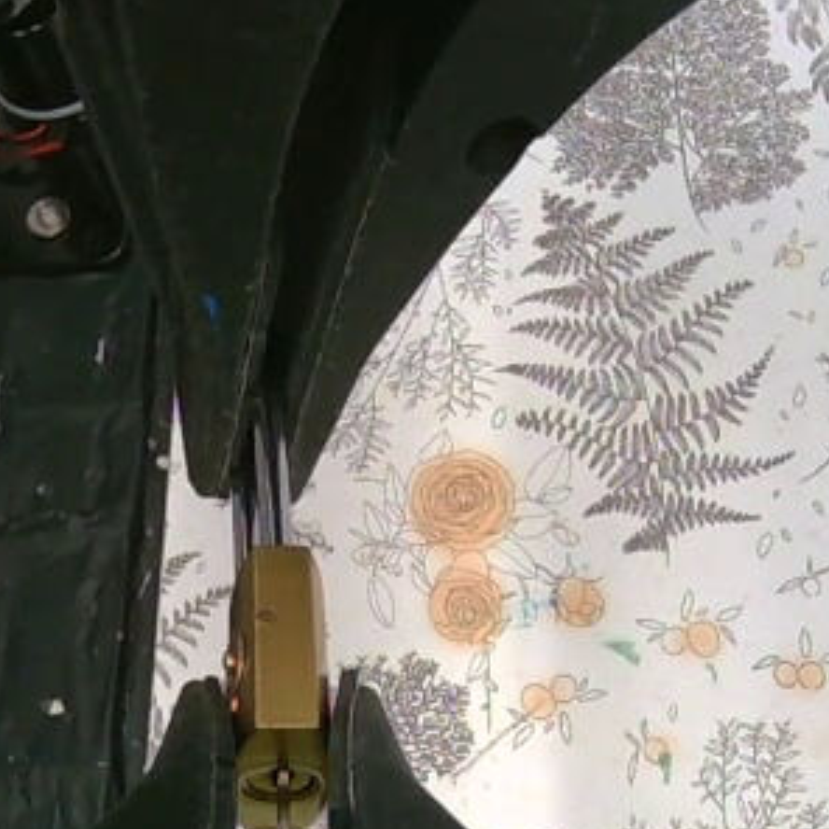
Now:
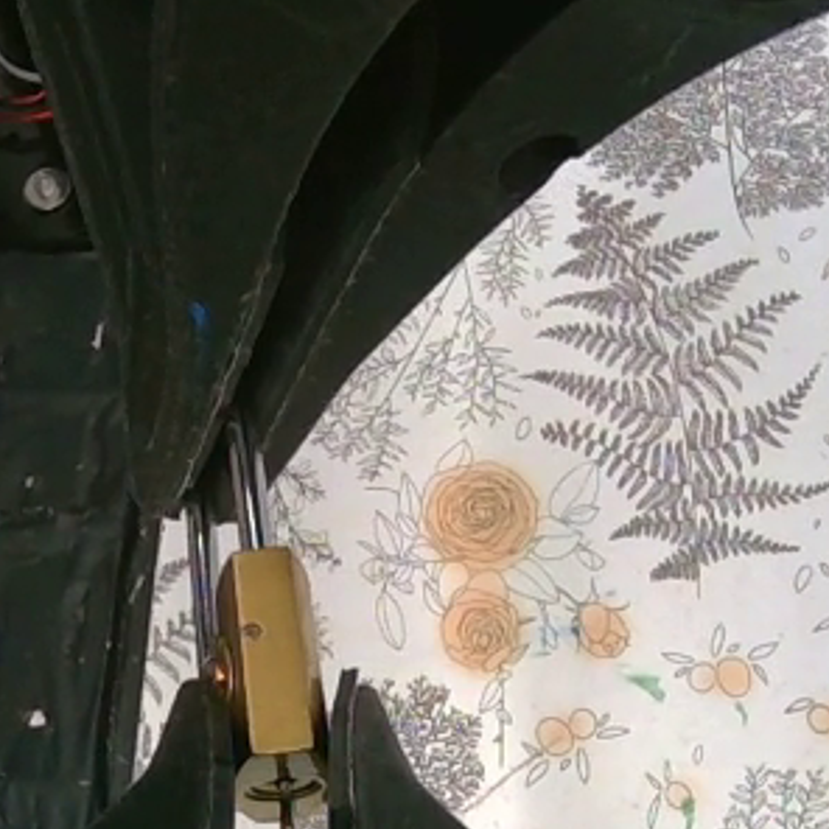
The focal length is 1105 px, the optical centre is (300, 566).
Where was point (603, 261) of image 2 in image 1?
[568, 260]
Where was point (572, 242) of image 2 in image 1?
[539, 243]
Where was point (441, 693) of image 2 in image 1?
[430, 666]
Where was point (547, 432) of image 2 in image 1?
[521, 420]
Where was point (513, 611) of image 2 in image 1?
[496, 587]
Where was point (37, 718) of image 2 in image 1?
[56, 707]
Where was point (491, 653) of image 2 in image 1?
[476, 627]
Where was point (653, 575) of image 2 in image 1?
[625, 548]
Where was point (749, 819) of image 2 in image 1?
[722, 769]
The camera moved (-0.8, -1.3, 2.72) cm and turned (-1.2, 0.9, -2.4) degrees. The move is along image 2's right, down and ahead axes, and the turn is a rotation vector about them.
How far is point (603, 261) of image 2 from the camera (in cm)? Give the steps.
Match in image 1: (568, 260)
Lens distortion: small
Without the rotation = (568, 260) rotated by (1.2, -0.9, 2.4) degrees = (564, 247)
Shift in x = 564 - 603 = -39 px
Pixels from centre = 564 - 300 = 264 px
Depth = (focal length * move right - pixels from centre * move ahead) / shift = (1105 * (-0.8) - 264 * 2.72) / (-39) = (-884 - 718.08) / (-39) = -1602.08 / (-39) = 41.1 cm
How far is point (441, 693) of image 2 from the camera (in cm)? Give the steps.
Match in image 1: (430, 666)
Lens distortion: small
Without the rotation = (430, 666) rotated by (1.2, -0.9, 2.4) degrees = (408, 648)
Shift in y = 648 - 693 = -45 px
Pixels from centre = 648 - 566 = 82 px
Depth = (focal length * move down - pixels from centre * move ahead) / shift = (1105 * (-1.3) - 82 * 2.72) / (-45) = (-1436.5 - 223.04) / (-45) = -1659.54 / (-45) = 36.9 cm
